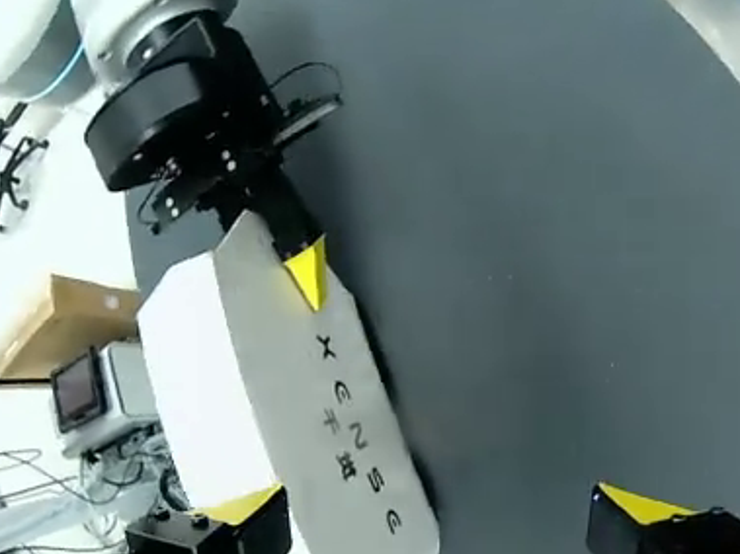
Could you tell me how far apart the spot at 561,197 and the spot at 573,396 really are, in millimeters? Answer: 162 millimeters
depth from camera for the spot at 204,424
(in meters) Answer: 0.152 meters
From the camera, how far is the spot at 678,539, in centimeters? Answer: 5.1 centimeters
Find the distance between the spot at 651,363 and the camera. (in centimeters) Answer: 25.9 centimeters
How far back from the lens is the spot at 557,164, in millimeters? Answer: 316 millimeters
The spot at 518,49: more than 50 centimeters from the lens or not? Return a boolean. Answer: false
